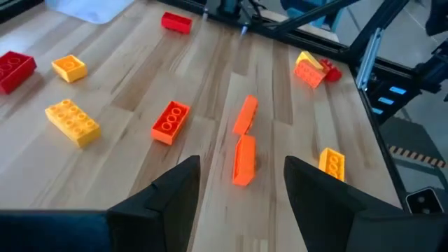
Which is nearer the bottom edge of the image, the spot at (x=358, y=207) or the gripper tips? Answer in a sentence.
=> The spot at (x=358, y=207) is closer to the bottom edge than the gripper tips.
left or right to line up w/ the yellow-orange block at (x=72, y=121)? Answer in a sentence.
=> Relative to my fingers, the yellow-orange block at (x=72, y=121) is on my left.
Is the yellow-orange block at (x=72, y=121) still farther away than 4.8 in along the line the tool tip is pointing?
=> yes
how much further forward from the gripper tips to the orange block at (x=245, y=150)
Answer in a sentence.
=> Along where the gripper points, the separation between its tips and the orange block at (x=245, y=150) is 0.190 m.
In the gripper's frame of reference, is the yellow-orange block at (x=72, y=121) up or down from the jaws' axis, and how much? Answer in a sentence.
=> The up/down offset of the yellow-orange block at (x=72, y=121) from the tool axis, in gripper coordinates, is 0.034 m down.
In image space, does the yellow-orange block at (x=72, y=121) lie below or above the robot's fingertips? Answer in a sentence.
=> The yellow-orange block at (x=72, y=121) appears above the robot's fingertips in the image.
